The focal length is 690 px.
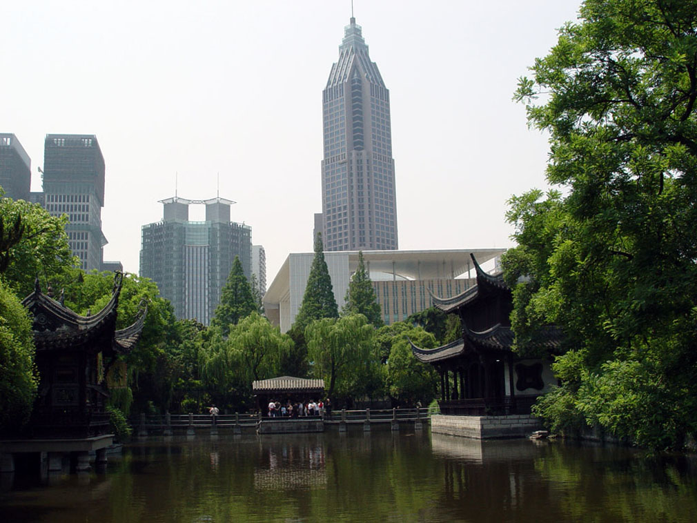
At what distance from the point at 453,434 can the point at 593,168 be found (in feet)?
63.8

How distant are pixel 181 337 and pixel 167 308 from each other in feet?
11.3

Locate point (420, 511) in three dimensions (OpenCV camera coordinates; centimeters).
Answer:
(99, 343, 946)

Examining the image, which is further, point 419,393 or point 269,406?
point 419,393

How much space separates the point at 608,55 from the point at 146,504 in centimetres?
1039

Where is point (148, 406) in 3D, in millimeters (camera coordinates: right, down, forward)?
(-10851, 7825, 37312)

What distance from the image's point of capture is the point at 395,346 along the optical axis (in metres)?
41.4

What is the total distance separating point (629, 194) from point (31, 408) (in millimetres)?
11560

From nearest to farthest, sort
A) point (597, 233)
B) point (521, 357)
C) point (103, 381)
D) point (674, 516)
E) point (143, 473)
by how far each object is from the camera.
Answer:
point (674, 516), point (597, 233), point (143, 473), point (103, 381), point (521, 357)

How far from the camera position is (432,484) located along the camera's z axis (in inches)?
487

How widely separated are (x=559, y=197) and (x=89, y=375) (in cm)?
1223

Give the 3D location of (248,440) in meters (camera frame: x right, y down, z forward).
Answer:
(-4.16, 7.46, 28.73)

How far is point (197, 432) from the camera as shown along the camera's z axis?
35.9m

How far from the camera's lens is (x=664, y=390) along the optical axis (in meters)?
9.86

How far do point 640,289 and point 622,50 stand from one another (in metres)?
4.38

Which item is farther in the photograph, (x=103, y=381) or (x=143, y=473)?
(x=103, y=381)

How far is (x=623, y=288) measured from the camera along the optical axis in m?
11.1

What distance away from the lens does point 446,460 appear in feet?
54.6

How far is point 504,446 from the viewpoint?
67.5 feet

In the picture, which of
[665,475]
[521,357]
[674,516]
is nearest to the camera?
[674,516]

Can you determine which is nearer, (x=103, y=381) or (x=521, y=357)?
(x=103, y=381)

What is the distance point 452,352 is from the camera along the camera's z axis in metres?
28.5

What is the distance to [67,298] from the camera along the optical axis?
86.9 ft
